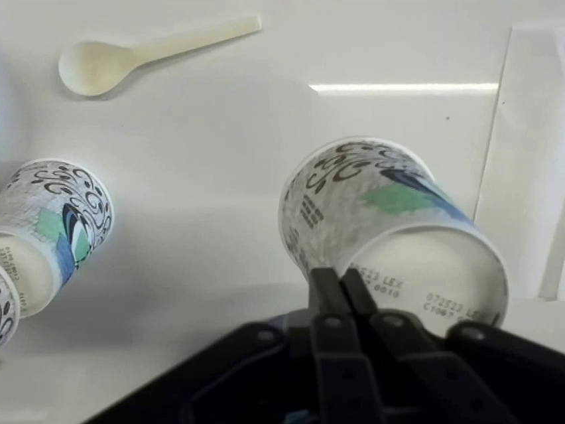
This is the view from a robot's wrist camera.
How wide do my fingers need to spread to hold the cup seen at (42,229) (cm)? Approximately 7.2 cm.
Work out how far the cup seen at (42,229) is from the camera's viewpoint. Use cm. Approximately 30.2 cm.
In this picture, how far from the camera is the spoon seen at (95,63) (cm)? Approximately 34.7 cm.
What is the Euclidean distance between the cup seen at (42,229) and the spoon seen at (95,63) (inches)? Approximately 5.1 in.
